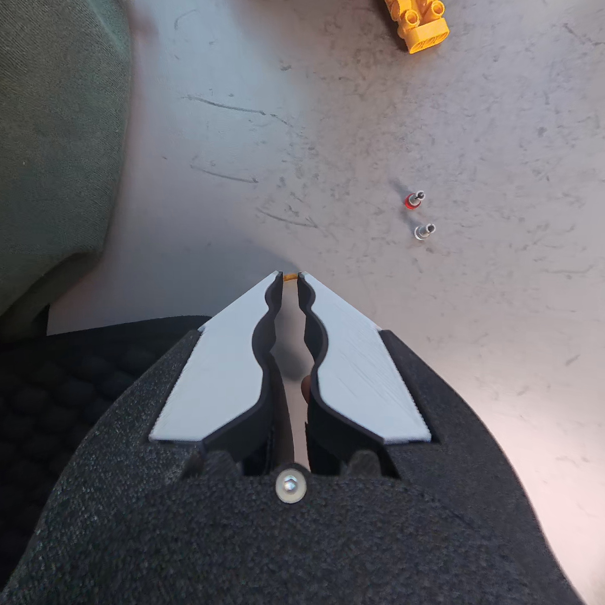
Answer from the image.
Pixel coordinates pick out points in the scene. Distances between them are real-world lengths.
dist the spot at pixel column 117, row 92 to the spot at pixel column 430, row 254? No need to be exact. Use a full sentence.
The direct distance between the spot at pixel column 117, row 92 and the spot at pixel column 430, row 254 works out to 19 centimeters.
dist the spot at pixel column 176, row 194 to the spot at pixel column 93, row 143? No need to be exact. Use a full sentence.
The direct distance between the spot at pixel column 176, row 194 and the spot at pixel column 93, row 143 works out to 4 centimeters.
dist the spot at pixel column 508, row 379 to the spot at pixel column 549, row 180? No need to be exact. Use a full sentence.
The direct distance between the spot at pixel column 508, row 379 and the spot at pixel column 549, row 180 works out to 11 centimeters.
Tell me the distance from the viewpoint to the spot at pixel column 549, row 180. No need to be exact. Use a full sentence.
The spot at pixel column 549, row 180 has a depth from the camera of 16 centimeters.
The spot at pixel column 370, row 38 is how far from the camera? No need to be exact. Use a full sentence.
The depth of the spot at pixel column 370, row 38 is 15 centimeters.
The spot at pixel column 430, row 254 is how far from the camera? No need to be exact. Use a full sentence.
The camera depth at the spot at pixel column 430, row 254 is 16 centimeters.
